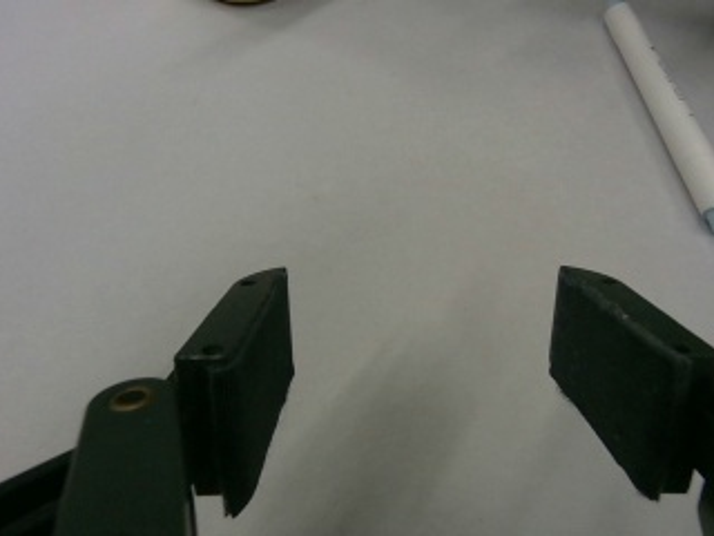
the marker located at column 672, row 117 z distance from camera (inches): 7.4
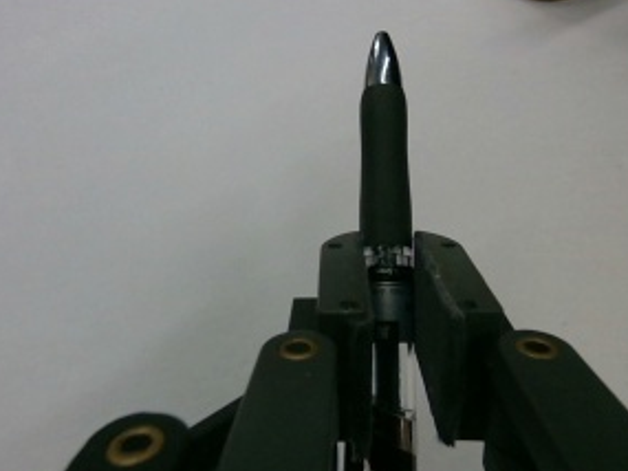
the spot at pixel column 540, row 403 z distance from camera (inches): 2.1
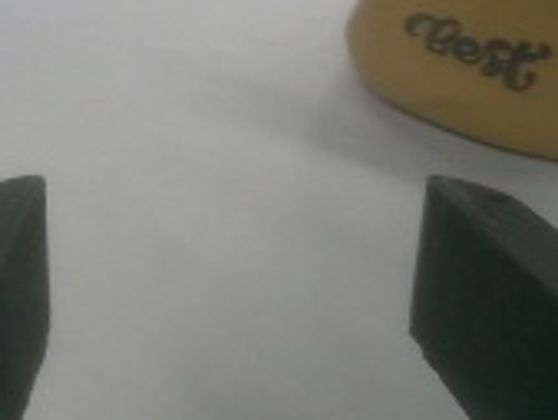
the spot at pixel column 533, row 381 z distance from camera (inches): 3.2
